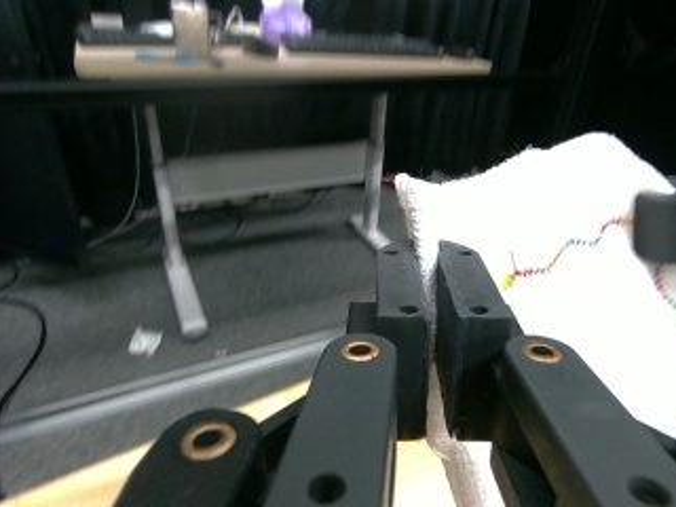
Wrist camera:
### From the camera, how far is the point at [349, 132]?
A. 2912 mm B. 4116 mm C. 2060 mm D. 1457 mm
C

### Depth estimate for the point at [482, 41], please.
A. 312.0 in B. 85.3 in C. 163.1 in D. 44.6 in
B

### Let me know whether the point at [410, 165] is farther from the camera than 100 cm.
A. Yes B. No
A

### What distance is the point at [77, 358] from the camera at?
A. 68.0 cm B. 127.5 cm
B

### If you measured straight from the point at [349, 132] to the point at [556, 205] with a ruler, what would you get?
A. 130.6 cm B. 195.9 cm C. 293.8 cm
B

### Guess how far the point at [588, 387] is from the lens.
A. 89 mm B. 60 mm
B

